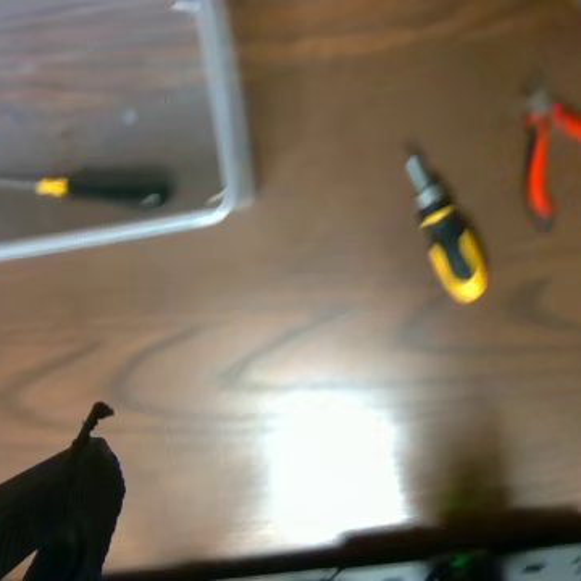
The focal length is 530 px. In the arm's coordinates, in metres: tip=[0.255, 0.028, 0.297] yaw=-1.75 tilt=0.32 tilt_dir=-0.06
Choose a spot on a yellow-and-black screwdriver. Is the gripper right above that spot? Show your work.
Yellow-and-black screwdriver: at (455, 250)
Where the gripper would land: (385, 290)
Error right in the picture ≈ 0.050 m
Error up in the picture ≈ 0.032 m
Picture right, in the arm's axes = (cos(yaw), sin(yaw)) = (cos(-1.75), sin(-1.75)) = (-0.178, -0.984)
Picture up, in the arm's axes = (-sin(yaw), cos(yaw)) = (0.984, -0.178)
Move = error right * picture right + error up * picture up = 0.050 * (-0.178, -0.984) + 0.032 * (0.984, -0.178) = (0.023, -0.055) m
New position = tip + move = (0.255, 0.028) + (0.023, -0.055) = (0.278, -0.027) m
Distance to move = sqrt(0.023^2 + (-0.055)^2) = 0.060 m
Lined up (within 0.02 m)? 0.060 >= 0.02, so no
